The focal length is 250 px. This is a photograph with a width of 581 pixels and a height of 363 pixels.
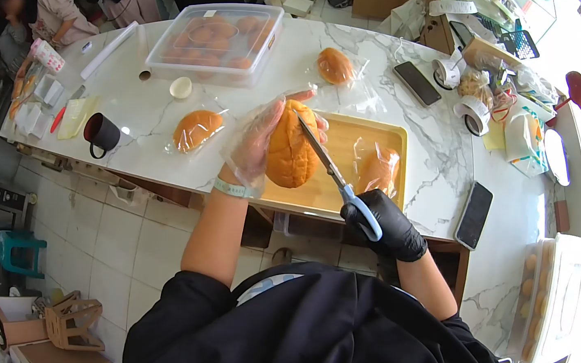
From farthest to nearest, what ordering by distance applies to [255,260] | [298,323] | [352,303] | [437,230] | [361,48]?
[255,260] → [361,48] → [437,230] → [352,303] → [298,323]

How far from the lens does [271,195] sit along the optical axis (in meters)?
0.524

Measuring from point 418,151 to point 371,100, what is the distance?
0.549ft

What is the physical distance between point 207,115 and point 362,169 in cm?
37.4

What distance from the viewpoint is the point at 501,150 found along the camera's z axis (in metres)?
0.540

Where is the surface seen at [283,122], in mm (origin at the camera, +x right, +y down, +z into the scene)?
(-8, -69, 294)

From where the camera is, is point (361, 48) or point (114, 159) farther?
point (361, 48)

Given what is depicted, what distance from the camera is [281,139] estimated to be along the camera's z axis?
0.995 ft

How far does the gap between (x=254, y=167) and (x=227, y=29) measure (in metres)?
0.558

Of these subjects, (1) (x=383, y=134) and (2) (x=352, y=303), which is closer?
(2) (x=352, y=303)

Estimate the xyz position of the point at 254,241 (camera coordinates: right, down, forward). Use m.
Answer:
(-0.146, 0.242, 0.998)

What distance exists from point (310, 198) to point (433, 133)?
14.17 inches

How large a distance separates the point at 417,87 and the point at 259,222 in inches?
34.25

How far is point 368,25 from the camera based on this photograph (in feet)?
5.754

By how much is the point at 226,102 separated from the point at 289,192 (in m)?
0.288

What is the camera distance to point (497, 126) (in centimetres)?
55.6

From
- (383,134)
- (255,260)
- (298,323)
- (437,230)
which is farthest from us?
(255,260)

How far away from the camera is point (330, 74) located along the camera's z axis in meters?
0.589

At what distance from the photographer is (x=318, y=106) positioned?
1.916ft

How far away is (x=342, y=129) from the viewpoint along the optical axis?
57.6cm

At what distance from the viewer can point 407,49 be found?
0.639m

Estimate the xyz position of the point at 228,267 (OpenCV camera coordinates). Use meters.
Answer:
(-0.098, 0.135, 0.372)

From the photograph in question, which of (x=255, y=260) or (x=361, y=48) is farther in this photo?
(x=255, y=260)
